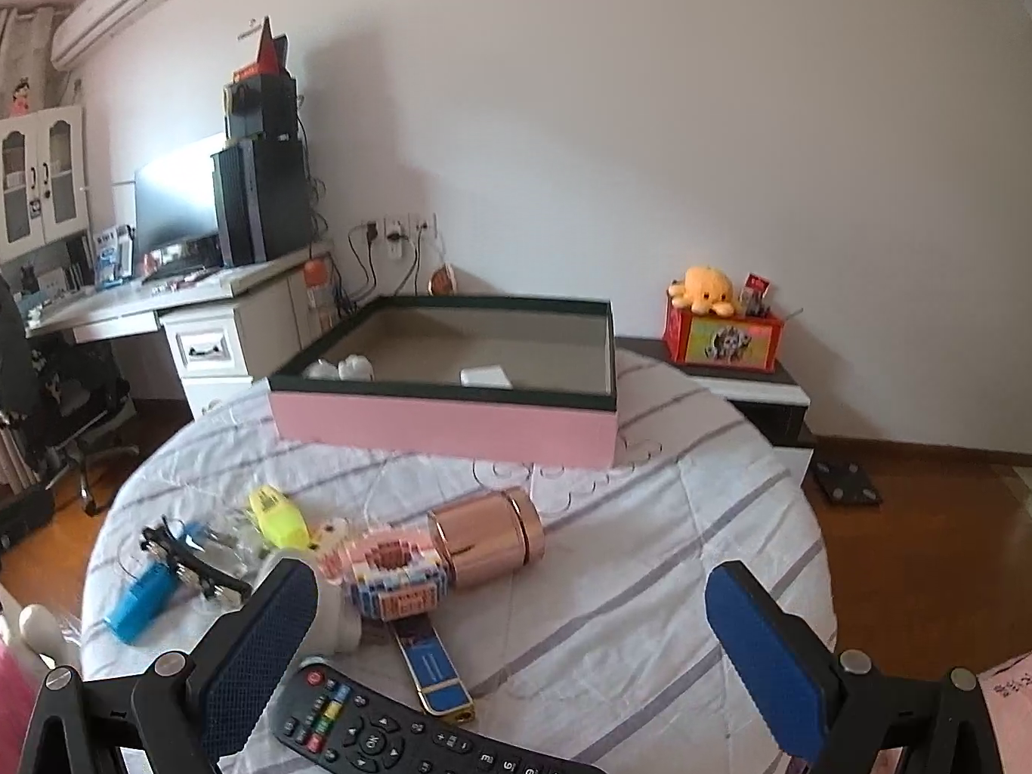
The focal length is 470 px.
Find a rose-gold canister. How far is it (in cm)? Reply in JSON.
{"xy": [489, 534], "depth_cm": 23.3}
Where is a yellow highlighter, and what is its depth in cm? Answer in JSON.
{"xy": [279, 521], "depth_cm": 23.7}
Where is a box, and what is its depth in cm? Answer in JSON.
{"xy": [699, 339], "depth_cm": 120.1}
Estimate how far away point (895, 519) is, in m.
1.185
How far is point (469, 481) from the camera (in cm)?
32.2
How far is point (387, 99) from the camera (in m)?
1.131
